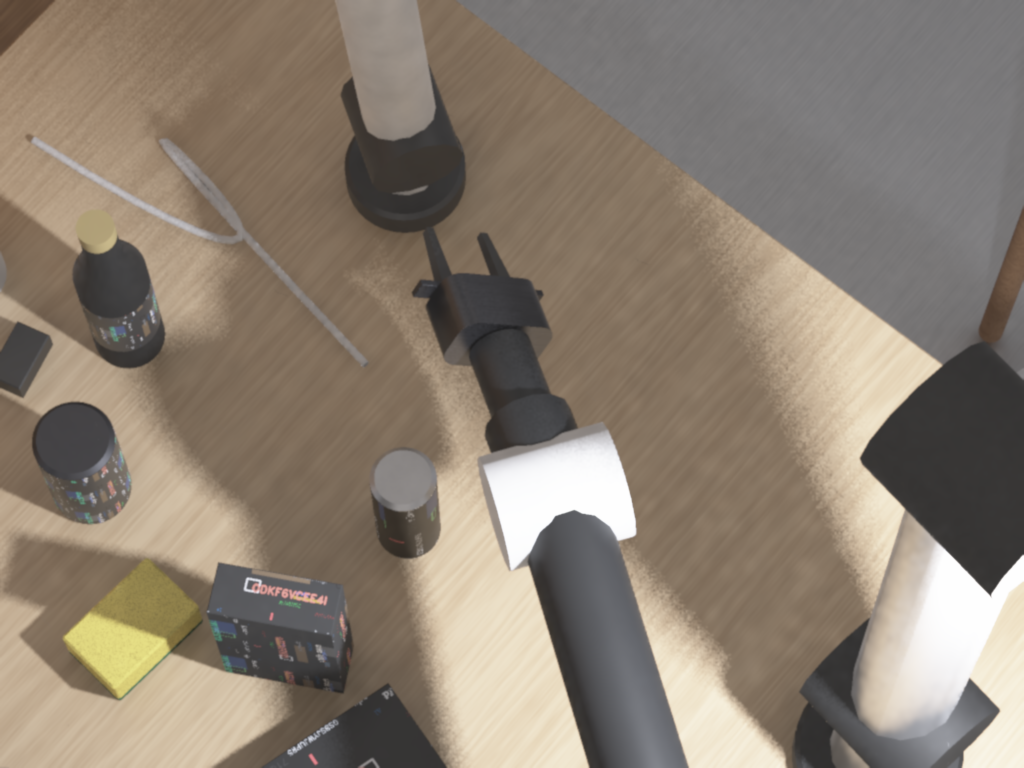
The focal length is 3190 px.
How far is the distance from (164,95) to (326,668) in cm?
55.8

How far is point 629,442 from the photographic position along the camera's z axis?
8.686 feet

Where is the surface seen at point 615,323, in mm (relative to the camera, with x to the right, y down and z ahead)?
(87, -51, 2684)

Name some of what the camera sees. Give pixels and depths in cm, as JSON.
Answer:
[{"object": "bottle", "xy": [116, 294], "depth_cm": 253.2}]

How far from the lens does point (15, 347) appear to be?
2.654m

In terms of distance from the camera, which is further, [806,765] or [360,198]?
[360,198]

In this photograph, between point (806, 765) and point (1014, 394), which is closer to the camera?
point (1014, 394)

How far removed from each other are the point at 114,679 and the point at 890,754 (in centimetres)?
62.6

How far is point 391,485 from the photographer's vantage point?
249.4cm

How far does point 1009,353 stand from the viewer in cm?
363.2

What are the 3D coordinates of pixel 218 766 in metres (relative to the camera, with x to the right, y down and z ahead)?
(-0.235, 0.306, 2.553)

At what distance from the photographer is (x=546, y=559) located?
2293 mm

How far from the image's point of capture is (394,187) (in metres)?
2.631

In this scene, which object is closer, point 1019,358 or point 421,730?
point 421,730

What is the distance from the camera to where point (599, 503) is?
2.303 meters

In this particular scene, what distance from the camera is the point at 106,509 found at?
8.522 ft

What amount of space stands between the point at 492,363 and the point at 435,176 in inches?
11.85

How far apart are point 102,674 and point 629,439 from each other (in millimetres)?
475
